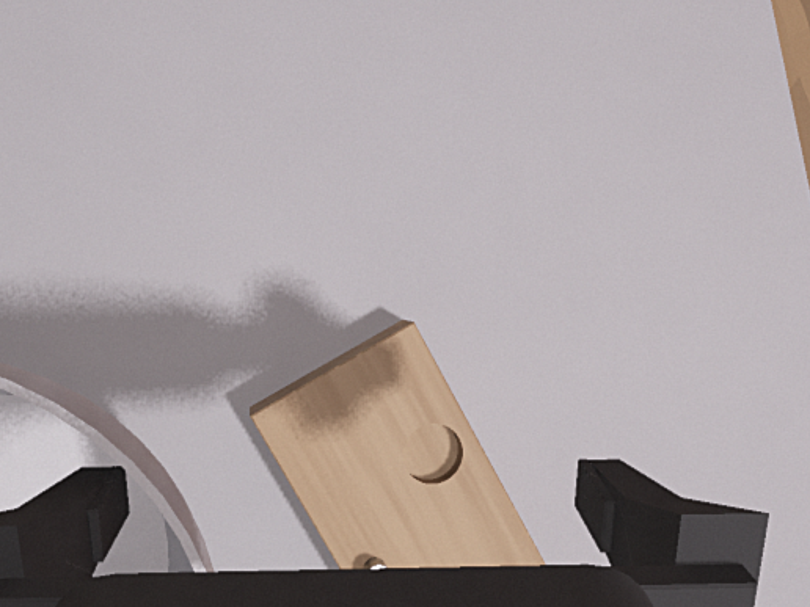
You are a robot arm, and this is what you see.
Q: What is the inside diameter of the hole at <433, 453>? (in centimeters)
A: About 2 cm.
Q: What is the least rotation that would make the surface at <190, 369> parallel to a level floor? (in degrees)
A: About 0°.
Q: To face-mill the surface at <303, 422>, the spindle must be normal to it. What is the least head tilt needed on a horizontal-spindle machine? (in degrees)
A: About 90°.
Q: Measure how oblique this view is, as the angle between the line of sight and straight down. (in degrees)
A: About 12°.
